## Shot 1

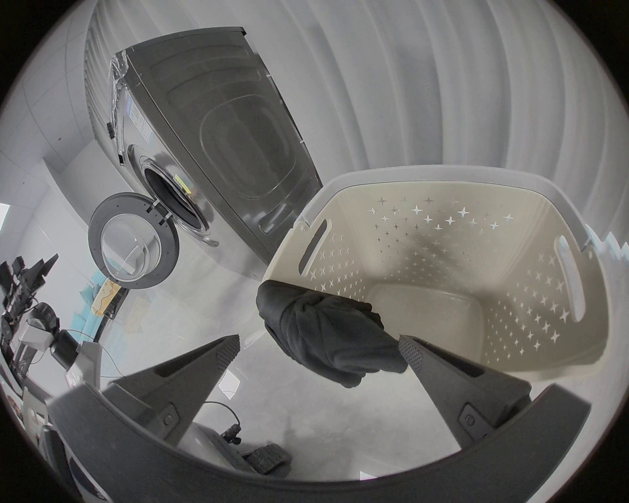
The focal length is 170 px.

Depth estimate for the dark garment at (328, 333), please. 128 millimetres
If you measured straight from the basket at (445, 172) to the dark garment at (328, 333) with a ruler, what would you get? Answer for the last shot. 271 millimetres
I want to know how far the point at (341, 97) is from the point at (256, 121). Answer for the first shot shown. 270 millimetres
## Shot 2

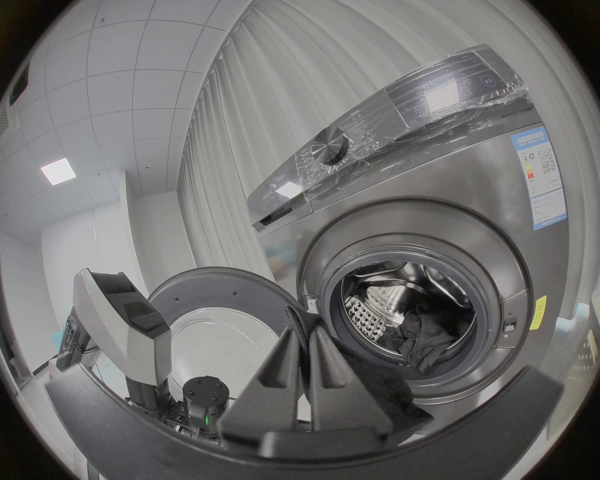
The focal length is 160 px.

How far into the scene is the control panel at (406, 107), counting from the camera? 144 millimetres
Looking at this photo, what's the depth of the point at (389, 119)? 162 millimetres
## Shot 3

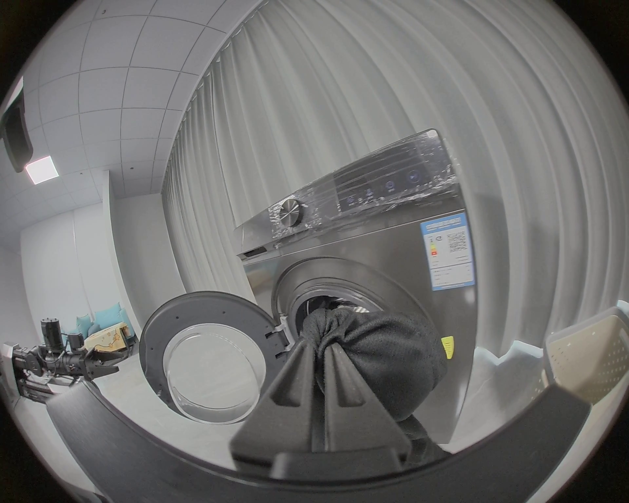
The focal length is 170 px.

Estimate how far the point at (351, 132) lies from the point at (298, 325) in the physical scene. 840 millimetres
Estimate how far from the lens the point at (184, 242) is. 2301 millimetres
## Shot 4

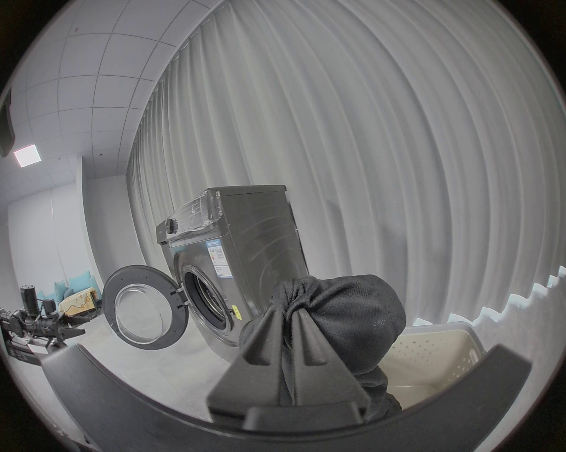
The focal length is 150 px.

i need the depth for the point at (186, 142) 1022 millimetres
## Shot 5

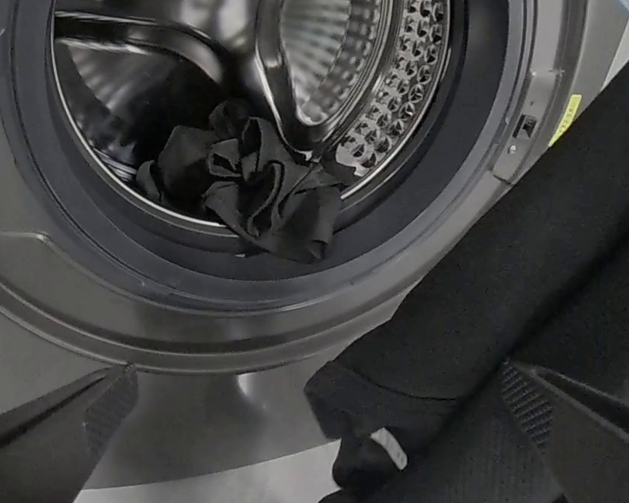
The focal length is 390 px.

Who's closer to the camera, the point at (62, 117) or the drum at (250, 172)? the point at (62, 117)
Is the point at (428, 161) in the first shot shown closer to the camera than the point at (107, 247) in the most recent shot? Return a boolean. false
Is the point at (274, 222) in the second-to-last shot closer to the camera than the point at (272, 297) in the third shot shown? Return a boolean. false
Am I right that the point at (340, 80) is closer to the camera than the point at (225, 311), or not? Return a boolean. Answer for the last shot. false
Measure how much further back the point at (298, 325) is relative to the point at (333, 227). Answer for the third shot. 165 millimetres
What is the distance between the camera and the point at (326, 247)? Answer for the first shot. 298 millimetres
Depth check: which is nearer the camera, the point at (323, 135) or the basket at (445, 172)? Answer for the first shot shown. the basket at (445, 172)
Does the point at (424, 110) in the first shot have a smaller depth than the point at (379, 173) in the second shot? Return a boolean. false
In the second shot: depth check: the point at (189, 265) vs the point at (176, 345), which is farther the point at (189, 265)
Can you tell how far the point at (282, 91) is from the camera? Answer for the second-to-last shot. 606 millimetres
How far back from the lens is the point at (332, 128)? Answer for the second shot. 213 millimetres
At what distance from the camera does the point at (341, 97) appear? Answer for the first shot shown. 400 millimetres
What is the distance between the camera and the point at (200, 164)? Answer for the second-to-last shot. 1039 millimetres
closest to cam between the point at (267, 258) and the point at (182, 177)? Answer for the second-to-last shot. the point at (267, 258)
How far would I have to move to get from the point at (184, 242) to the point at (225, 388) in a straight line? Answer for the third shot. 2708 millimetres
